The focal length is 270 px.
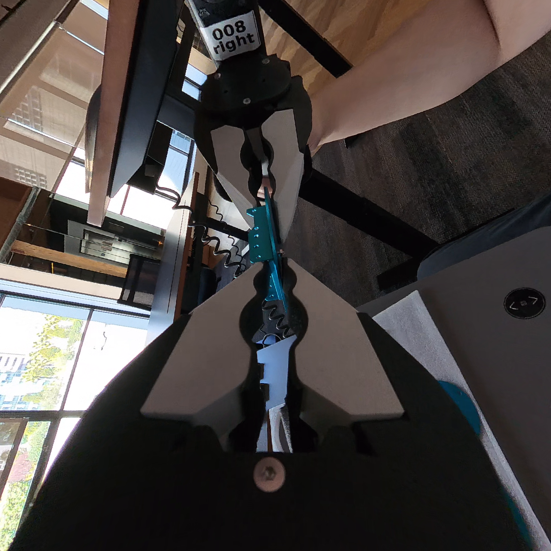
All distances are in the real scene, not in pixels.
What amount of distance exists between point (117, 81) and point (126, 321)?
3558 mm

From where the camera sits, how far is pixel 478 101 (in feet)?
3.752

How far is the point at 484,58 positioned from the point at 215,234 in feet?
12.030

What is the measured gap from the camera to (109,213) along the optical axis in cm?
321.3

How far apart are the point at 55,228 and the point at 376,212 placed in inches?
132.57

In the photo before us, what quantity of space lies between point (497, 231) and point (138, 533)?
1.989ft

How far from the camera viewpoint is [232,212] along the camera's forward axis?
3.500 meters

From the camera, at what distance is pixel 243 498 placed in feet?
0.149

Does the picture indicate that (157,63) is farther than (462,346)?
Yes

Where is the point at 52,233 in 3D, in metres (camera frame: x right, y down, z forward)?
(-2.332, -0.426, 2.864)

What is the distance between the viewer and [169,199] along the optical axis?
181.77 inches

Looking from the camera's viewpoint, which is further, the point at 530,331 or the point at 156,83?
the point at 156,83

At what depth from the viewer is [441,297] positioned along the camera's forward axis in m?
0.368

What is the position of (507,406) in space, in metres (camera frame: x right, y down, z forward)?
(0.248, 0.141, 0.280)

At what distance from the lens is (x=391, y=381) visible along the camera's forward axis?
70mm

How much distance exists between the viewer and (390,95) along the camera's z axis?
298 millimetres

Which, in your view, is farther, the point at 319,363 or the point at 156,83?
the point at 156,83

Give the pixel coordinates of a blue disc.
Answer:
[465,407]
